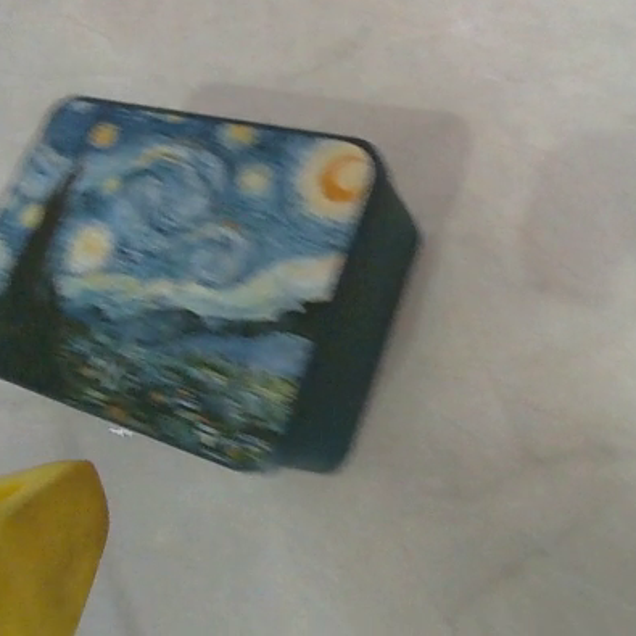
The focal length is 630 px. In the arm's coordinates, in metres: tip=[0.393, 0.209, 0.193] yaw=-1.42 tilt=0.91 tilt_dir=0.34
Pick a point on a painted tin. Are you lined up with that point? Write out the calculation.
Painted tin: at (174, 269)
Spot straight below the gripper: (523, 521)
Error right in the image ≈ -0.120 m
Error up in the image ≈ 0.090 m
Image right, in the arm's axes = (cos(yaw), sin(yaw)) = (cos(-1.42), sin(-1.42)) = (0.150, -0.989)
Image up, in the arm's axes = (-sin(yaw), cos(yaw)) = (0.989, 0.150)
Move = error right × image right + error up × image up = -0.120 × (0.150, -0.989) + 0.090 × (0.989, 0.150) = (0.071, 0.132) m
Goal = tip + move = (0.393, 0.209) + (0.071, 0.132) = (0.464, 0.341) m
Length of the move = √(0.071² + 0.132²) = 0.150 m
Lined up (within 0.02 m)? 0.150 ≥ 0.02, so no
